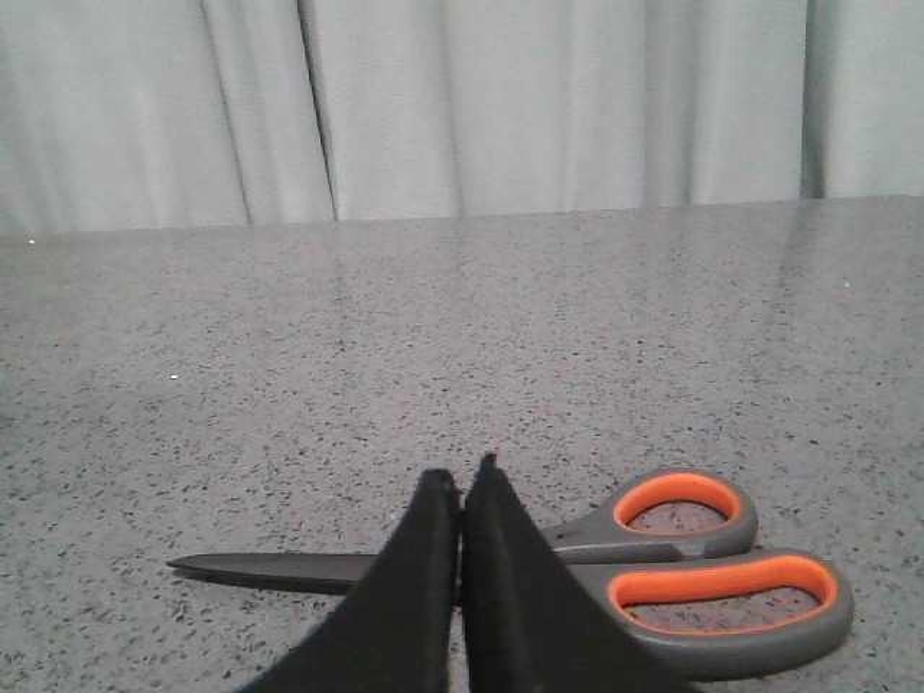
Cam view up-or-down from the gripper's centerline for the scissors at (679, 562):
down
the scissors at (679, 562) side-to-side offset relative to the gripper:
right by 6.5 centimetres
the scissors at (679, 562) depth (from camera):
21.2 centimetres
